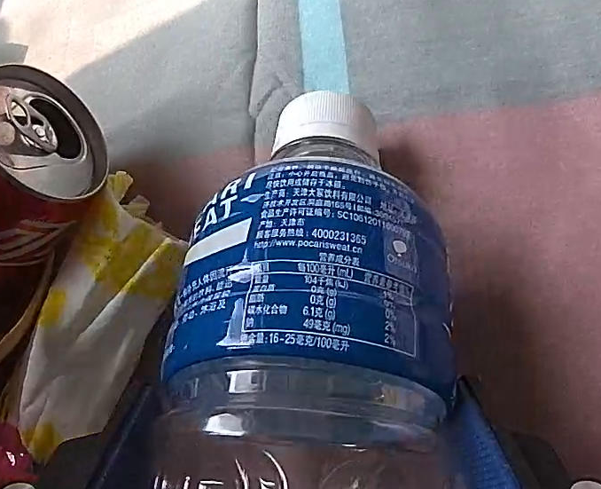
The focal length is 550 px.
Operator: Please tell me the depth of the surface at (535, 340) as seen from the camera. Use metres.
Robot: 0.141 m.
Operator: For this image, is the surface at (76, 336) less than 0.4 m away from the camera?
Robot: Yes.
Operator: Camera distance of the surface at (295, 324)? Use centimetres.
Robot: 9.7 cm.
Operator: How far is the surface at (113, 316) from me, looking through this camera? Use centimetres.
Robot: 16.1 cm.
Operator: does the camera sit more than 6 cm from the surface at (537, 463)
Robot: Yes.
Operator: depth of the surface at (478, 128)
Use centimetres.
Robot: 15.9 cm.
